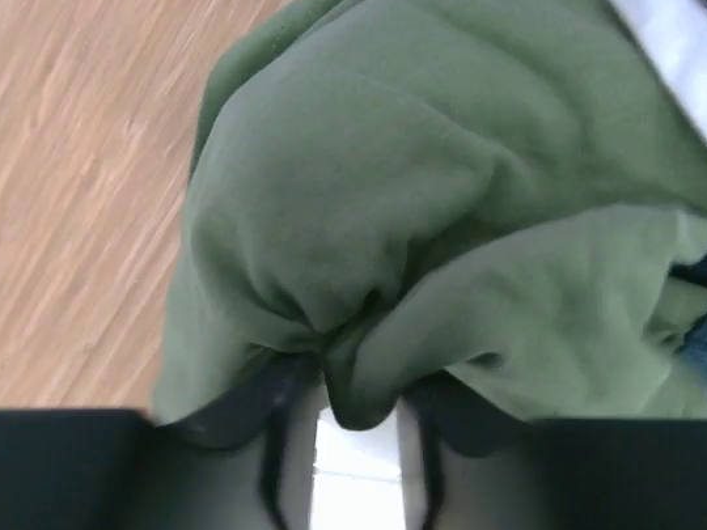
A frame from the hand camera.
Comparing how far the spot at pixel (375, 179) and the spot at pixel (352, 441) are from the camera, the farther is the spot at pixel (352, 441).
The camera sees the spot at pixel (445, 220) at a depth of 4.8 inches.
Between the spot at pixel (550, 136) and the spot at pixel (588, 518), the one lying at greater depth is the spot at pixel (550, 136).
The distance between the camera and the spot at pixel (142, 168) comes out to 9.8 inches.
